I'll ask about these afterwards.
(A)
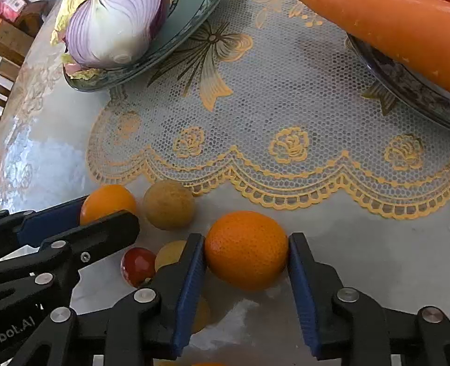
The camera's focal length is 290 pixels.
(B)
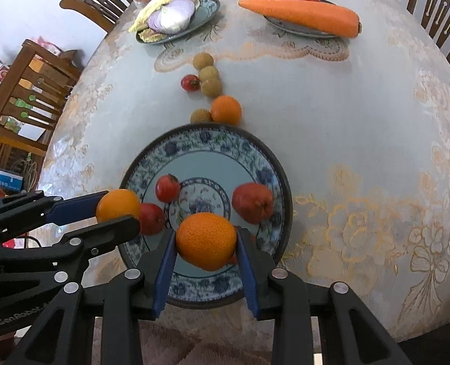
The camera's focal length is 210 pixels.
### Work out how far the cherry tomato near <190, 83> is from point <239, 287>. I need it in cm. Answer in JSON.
{"answer_cm": 22.7}

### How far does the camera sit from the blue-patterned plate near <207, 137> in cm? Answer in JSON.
{"answer_cm": 20.7}

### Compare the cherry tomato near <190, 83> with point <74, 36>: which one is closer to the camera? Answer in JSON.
{"answer": "cherry tomato near <190, 83>"}

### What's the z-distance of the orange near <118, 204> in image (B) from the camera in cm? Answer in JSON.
{"answer_cm": 13.2}

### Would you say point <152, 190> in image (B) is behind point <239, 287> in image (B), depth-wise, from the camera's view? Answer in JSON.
{"answer": true}

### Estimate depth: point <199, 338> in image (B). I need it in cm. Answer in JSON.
{"answer_cm": 16.3}

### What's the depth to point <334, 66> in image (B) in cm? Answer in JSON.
{"answer_cm": 20.9}

